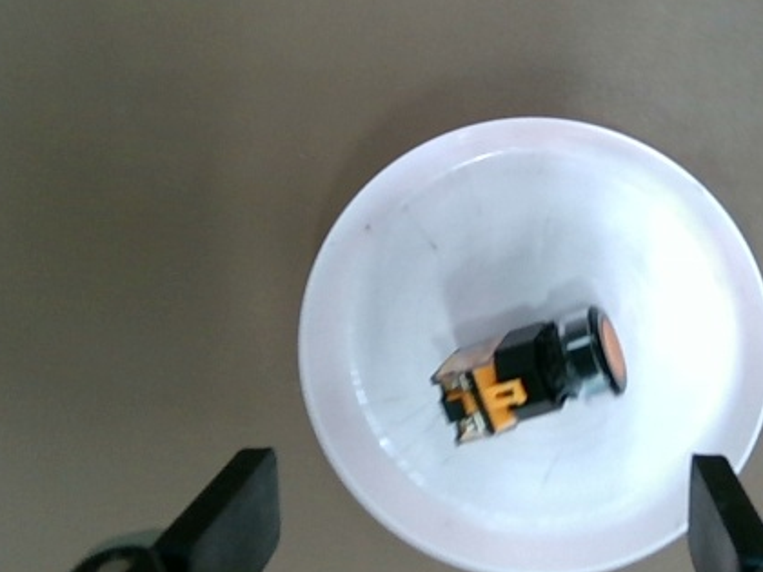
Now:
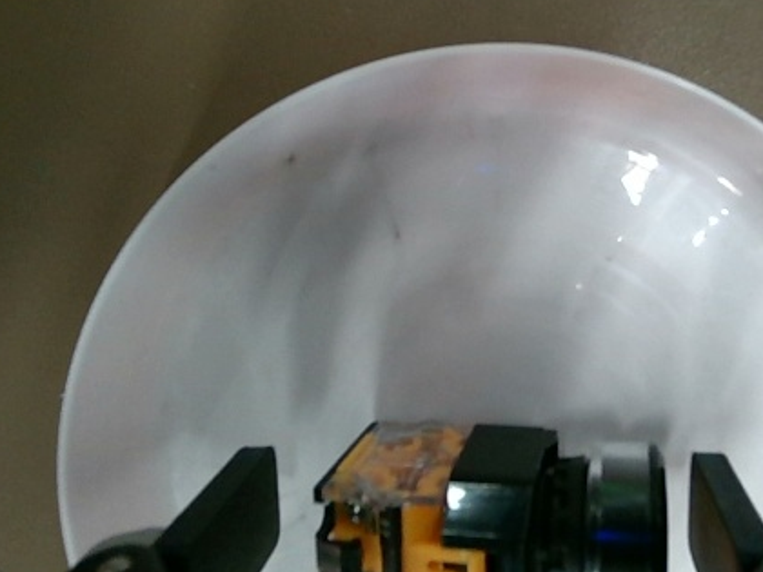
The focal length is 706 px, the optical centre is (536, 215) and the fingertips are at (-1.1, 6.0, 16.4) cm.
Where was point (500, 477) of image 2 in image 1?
[517, 344]
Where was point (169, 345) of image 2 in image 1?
[341, 342]
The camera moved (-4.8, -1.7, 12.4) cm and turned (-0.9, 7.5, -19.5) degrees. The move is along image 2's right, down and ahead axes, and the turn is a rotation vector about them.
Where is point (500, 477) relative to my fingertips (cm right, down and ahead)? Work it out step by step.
Match in image 1: (517, 344)
Lens distortion: small
Corrected for the turn = (517, 344) rotated by (0.9, -7.5, 19.5) degrees = (385, 305)
Disparity in y = 305 - 477 = -172 px
Pixels from centre = 305 - 215 = 90 px
Depth = (focal length * move down - pixels from centre * move ahead) / disparity = (706 * (-1.7) - 90 * 12.4) / (-172) = (-1200.2 - 1116) / (-172) = -2316.2 / (-172) = 13.5 cm
Right of the camera = (x - centre x) * depth / focal length = (500 - 536) * 13.5 / 706 = -0.7 cm
Down from the camera = (y - centre y) * depth / focal length = (477 - 215) * 13.5 / 706 = 5.0 cm
From the fingertips = (right, down, depth) - fingertips = (-0.7, 5.0, 13.5) - (-1.1, 6.0, 16.4) = (0.4, -1.0, -2.9) cm
If I closed now, would that point be between the fingertips? maybe
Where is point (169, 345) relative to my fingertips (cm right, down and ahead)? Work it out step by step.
Match in image 1: (341, 342)
Lens distortion: small
Corrected for the turn = (341, 342) rotated by (0.9, -7.5, 19.5) degrees = (208, 245)
Disparity in y = 245 - 345 = -100 px
Pixels from centre = 245 - 215 = 30 px
Depth = (focal length * move down - pixels from centre * move ahead) / disparity = (706 * (-1.7) - 30 * 12.4) / (-100) = (-1200.2 - 372) / (-100) = -1572.2 / (-100) = 15.7 cm
Right of the camera = (x - centre x) * depth / focal length = (169 - 536) * 15.7 / 706 = -8.2 cm
Down from the camera = (y - centre y) * depth / focal length = (345 - 215) * 15.7 / 706 = 2.9 cm
From the fingertips = (right, down, depth) - fingertips = (-8.2, 2.9, 15.7) - (-1.1, 6.0, 16.4) = (-7.1, -3.1, -0.7) cm
If I closed now, would that point be between the fingertips? no
